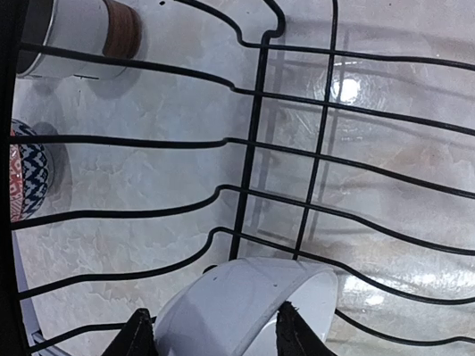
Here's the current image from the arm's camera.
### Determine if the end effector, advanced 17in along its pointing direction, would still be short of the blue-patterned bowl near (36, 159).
no

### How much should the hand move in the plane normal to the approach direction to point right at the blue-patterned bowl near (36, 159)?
6.4in to the left, then 0.9in down

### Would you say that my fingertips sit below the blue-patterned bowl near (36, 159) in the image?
yes

